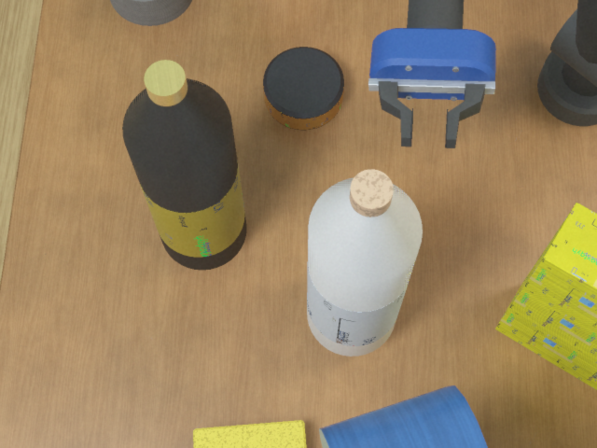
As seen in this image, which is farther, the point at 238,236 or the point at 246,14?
the point at 246,14

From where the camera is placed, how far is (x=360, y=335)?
90.1cm

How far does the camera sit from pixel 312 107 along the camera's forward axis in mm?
1032

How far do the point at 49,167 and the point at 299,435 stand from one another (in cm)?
38.6

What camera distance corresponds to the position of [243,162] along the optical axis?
3.441 feet

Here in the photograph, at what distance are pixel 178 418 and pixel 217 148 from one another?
297 mm

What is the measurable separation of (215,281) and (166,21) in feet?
1.00

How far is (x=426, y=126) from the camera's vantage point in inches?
41.86

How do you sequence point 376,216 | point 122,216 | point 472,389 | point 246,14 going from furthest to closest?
point 246,14, point 122,216, point 472,389, point 376,216

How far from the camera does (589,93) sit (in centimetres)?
103.1

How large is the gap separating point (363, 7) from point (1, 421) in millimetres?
579

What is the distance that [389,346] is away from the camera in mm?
978

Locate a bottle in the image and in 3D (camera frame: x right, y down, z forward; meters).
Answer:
[359,261], at (0.045, 0.028, 0.743)

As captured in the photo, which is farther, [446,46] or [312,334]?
[312,334]

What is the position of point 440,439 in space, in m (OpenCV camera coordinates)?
(0.095, 0.144, 0.672)

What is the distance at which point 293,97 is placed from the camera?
1037mm

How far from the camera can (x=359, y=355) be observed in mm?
972

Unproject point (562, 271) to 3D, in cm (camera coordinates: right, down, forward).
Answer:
(20.7, 3.7, 78.5)
